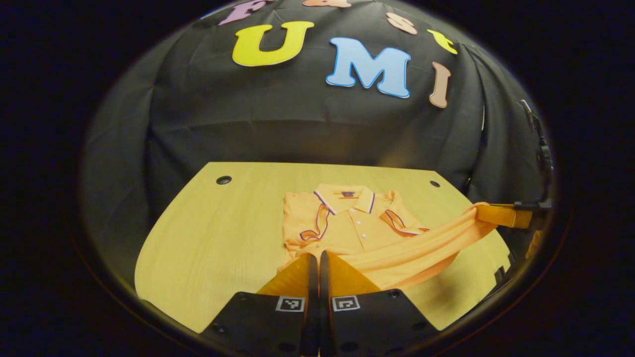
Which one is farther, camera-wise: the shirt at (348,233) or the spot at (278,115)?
spot at (278,115)
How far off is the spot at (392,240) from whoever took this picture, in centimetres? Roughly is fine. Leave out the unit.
32
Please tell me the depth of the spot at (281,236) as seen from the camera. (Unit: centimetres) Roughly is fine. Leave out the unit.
32
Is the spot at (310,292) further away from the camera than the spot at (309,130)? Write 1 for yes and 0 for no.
0
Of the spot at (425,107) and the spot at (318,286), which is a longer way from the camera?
spot at (425,107)
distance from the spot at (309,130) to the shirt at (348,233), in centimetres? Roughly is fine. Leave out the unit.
49
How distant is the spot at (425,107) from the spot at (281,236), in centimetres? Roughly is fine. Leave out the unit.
84
